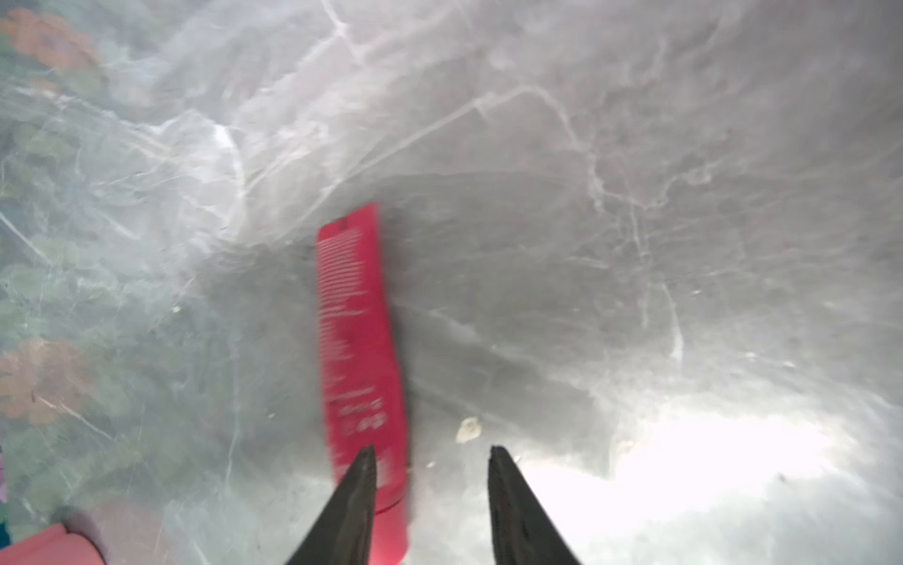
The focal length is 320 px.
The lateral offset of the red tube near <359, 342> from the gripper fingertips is 4 centimetres left.
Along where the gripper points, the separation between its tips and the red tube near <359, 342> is 5 centimetres.
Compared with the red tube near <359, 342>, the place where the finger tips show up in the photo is lower.
